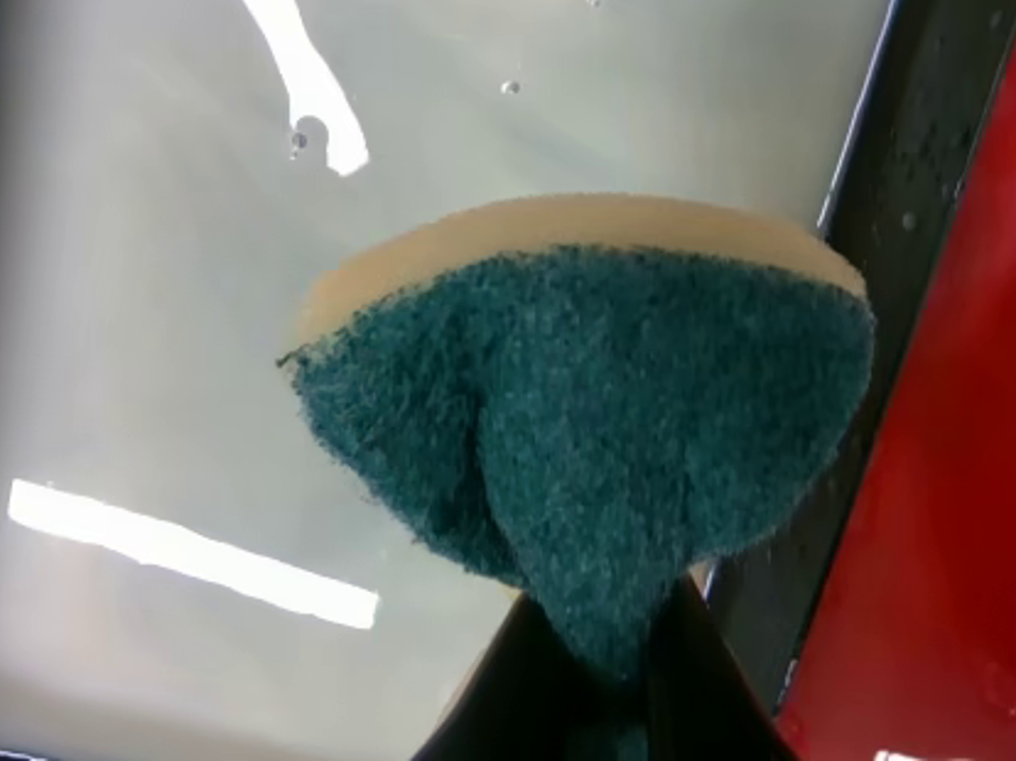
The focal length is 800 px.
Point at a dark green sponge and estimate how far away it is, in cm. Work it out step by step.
Position in the image: (582, 403)
Opposite edges: (431, 549), (707, 255)
Size in the image = √((707 - 431)² + (549 - 255)²) = 403 px
Physical size ≈ 4.0 cm
Distance from the camera = focal length · physical size / size in the image = 800 · 4.0 / 403 = 7.9 cm
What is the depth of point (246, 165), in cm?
16.1
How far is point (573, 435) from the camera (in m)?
0.075
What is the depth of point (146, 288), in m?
0.166
